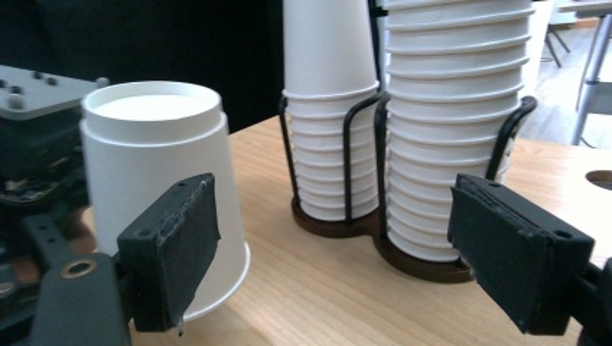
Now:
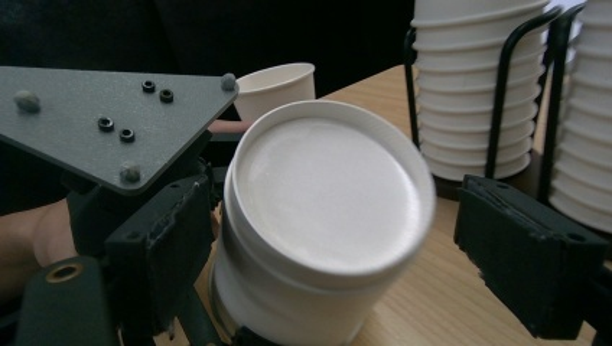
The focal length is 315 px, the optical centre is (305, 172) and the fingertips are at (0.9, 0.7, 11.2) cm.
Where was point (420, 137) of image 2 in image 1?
[298, 184]
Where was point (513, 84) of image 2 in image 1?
[355, 146]
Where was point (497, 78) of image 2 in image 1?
[343, 141]
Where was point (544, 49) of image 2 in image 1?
[373, 123]
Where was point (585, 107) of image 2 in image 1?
[398, 169]
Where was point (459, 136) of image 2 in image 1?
[324, 184]
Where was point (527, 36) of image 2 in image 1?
[361, 112]
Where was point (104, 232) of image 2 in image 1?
out of view
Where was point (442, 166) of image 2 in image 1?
[314, 208]
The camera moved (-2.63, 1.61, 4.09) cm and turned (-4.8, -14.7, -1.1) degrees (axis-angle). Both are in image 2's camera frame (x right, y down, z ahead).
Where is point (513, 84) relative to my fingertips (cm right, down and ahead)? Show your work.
Same point in image 1: (355, 146)
Lens distortion: small
Corrected for the turn = (355, 146) rotated by (4.8, 14.7, 1.1) degrees = (445, 118)
Disparity in x = 445 − 513 = -68 px
Pixels from centre = 445 − 305 = 140 px
Depth = (focal length × move right − pixels from centre × move ahead) ÷ disparity = (315 × (-2.63) − 140 × 4.09) ÷ (-68) = (-828.45 − 572.6) ÷ (-68) = -1401.05 ÷ (-68) = 20.6 cm
Right of the camera = (x − centre x) × depth ÷ focal length = (513 − 305) × 20.6 ÷ 315 = 13.6 cm
Down from the camera = (y − centre y) × depth ÷ focal length = (84 − 172) × 20.6 ÷ 315 = -5.8 cm
From the fingertips = (right, down, depth) − fingertips = (13.6, -5.8, 20.6) − (0.9, 0.7, 11.2) = (12.7, -6.5, 9.4) cm
Would closing now pinch that exact spot? no
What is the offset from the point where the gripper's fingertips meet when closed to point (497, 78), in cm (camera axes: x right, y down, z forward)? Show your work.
Same point in image 1: (343, 141)
Lens distortion: small
Corrected for the turn = (343, 141) rotated by (4.8, 14.7, 1.1) degrees = (432, 112)
Disparity in x = 432 − 497 = -65 px
Pixels from centre = 432 − 305 = 127 px
Depth = (focal length × move right − pixels from centre × move ahead) ÷ disparity = (315 × (-2.63) − 127 × 4.09) ÷ (-65) = (-828.45 − 519.43) ÷ (-65) = -1347.88 ÷ (-65) = 20.7 cm
Right of the camera ≈ 12.7 cm
Down from the camera ≈ -6.3 cm
From the fingertips = (right, down, depth) − fingertips = (12.7, -6.3, 20.7) − (0.9, 0.7, 11.2) = (11.8, -7.0, 9.5) cm
Would closing now pinch that exact spot? no
